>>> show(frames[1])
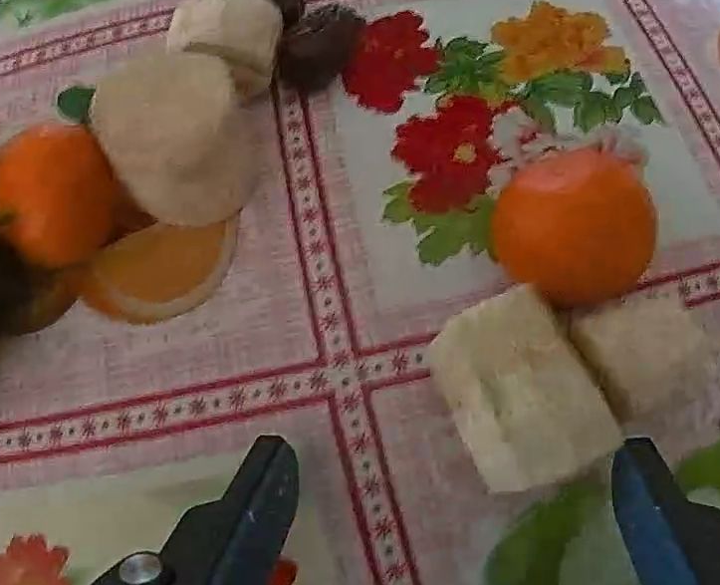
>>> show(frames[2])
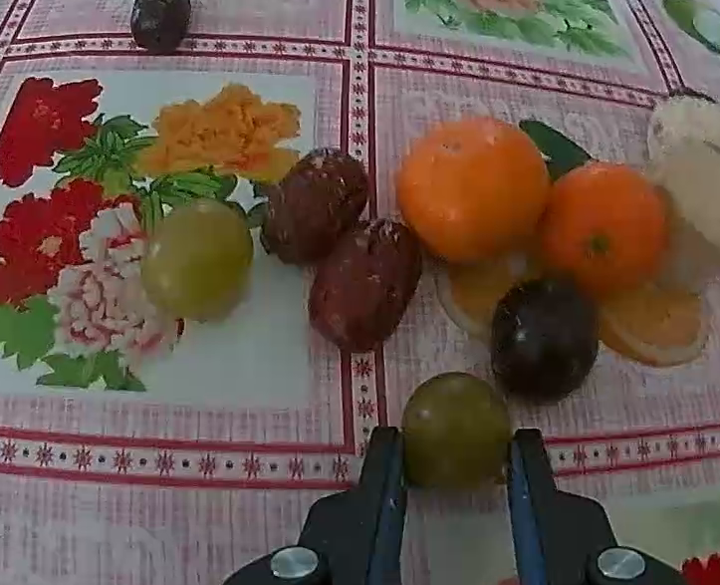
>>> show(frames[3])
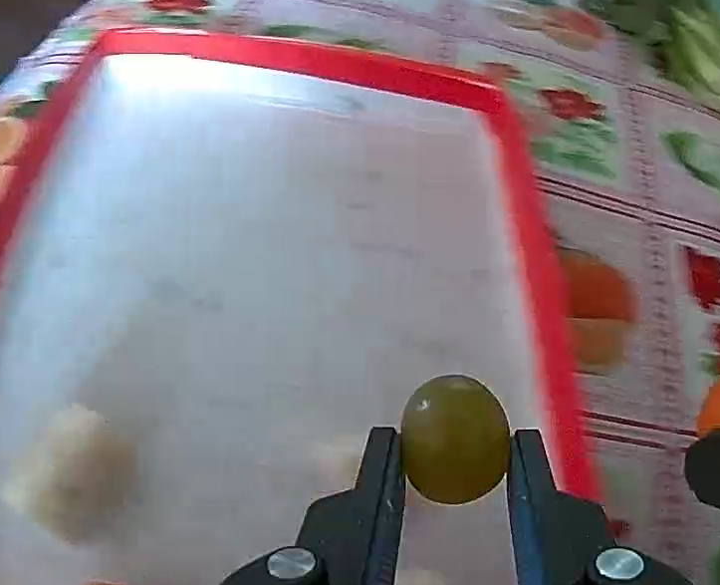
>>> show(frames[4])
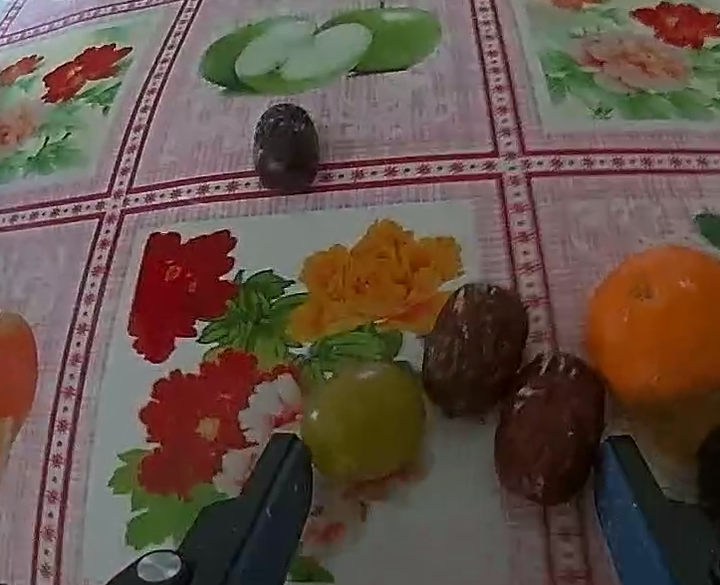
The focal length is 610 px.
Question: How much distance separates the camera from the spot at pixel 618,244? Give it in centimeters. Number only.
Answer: 15.0

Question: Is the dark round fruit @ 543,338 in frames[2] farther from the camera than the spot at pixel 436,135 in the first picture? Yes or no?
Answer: No

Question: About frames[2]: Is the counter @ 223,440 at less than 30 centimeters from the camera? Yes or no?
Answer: Yes

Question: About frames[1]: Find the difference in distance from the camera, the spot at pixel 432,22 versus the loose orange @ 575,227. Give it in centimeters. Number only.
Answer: 5.5

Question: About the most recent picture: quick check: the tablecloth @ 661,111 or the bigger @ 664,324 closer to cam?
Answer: bigger

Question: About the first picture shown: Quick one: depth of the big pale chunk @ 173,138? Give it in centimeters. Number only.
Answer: 12.8

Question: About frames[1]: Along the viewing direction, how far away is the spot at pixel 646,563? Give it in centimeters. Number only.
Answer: 8.8

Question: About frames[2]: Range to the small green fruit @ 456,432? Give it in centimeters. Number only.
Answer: 11.1

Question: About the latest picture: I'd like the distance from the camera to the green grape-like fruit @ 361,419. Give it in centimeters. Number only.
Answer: 11.8

